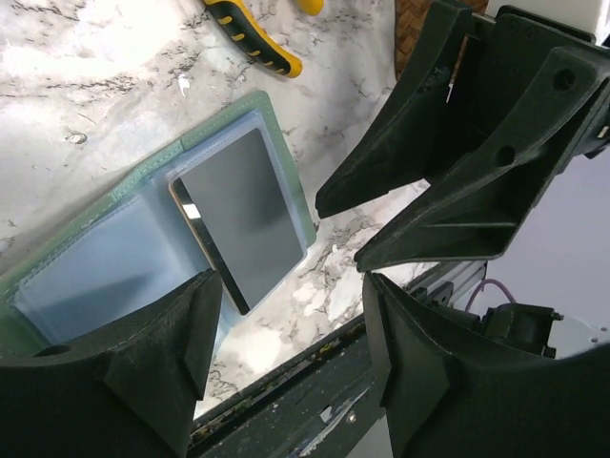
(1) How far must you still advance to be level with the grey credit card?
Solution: 5.1 cm
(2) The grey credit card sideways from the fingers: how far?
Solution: left 3.1 cm
